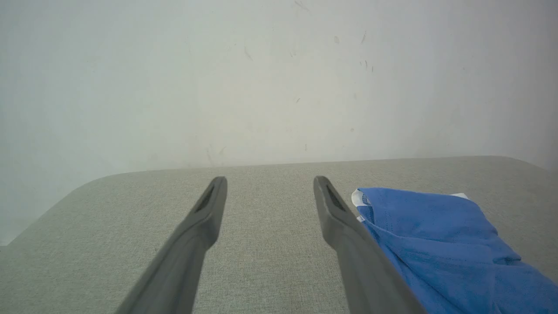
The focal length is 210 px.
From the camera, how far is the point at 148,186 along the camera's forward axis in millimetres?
397

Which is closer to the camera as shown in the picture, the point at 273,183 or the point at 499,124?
the point at 273,183

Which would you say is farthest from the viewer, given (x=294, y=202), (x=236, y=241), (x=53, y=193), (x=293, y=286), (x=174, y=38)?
(x=53, y=193)

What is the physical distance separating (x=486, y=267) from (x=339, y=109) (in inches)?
17.73

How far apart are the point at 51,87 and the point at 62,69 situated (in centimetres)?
5.3

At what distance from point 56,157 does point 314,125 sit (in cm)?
68.6

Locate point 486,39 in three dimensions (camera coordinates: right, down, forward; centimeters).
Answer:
(52.9, -28.3, 51.6)

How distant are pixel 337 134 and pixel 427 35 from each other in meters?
0.316

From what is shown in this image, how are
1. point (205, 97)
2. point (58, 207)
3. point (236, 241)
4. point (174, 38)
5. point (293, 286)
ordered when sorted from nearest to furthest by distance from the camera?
point (293, 286), point (236, 241), point (58, 207), point (174, 38), point (205, 97)

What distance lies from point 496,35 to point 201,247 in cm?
80.0

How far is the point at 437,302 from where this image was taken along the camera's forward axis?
16.9cm

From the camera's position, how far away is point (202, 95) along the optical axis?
0.512m

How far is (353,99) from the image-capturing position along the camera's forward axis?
55.5 centimetres

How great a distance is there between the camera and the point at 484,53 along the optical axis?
0.533 metres

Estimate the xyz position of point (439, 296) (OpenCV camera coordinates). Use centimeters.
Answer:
(13.4, 12.1, 17.1)

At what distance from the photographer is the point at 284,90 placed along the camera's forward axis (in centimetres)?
52.7

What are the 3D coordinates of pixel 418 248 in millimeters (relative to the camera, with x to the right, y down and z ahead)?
(123, 86, 185)

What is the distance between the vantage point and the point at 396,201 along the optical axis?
0.241 meters

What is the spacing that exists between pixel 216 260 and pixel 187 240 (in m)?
0.191

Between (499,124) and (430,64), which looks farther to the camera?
(499,124)

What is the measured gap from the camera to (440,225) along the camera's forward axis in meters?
0.219

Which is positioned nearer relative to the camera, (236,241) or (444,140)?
(236,241)

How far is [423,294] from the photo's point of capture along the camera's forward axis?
176 mm
